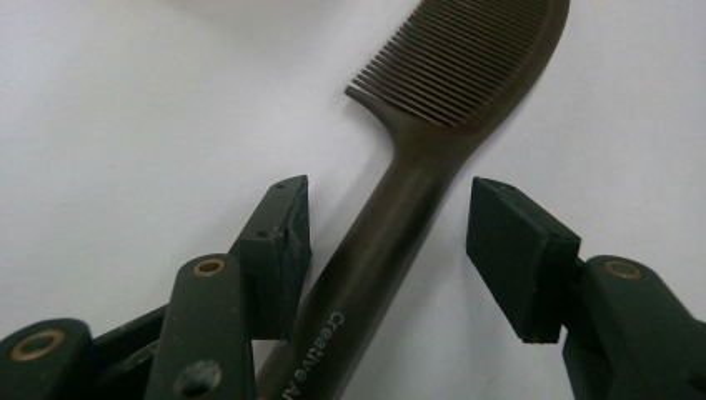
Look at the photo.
**If I'm looking through this camera, how far away is the surface at column 483, row 350 in metres? Roughly is fine. Return JSON.**
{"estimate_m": 0.11}

**If I'm looking through this camera, how far away is the handle at column 375, row 250 in metres? Roughly is fine. Return JSON.**
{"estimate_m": 0.09}

**If I'm looking through this camera, how far away is the surface at column 422, row 280 in metres? Roughly is fine. Return JSON.**
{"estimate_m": 0.11}

**If I'm looking through this camera, how far away is the surface at column 422, row 245 in metres? Roughly is fine. Return JSON.**
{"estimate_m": 0.12}

